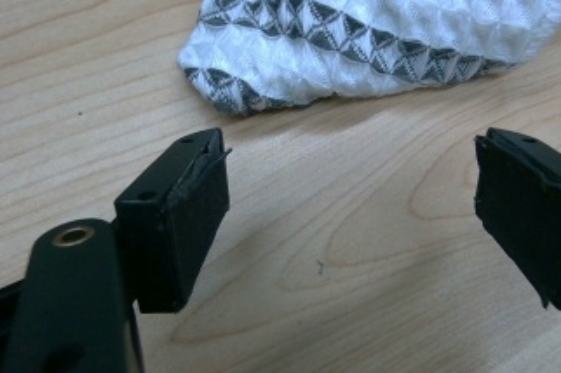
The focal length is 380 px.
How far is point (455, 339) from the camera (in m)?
0.101
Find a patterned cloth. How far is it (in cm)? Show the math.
Location: (344, 25)
Opposite edges: (192, 34), (551, 34)
Span in the image = 551 - 192 = 359 px
Real span ≈ 11.9 cm
Distance from the camera = focal length · real span / span in the image = 380 · 11.9 / 359 = 12.6 cm
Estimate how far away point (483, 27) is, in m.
0.118
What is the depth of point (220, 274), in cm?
10.5
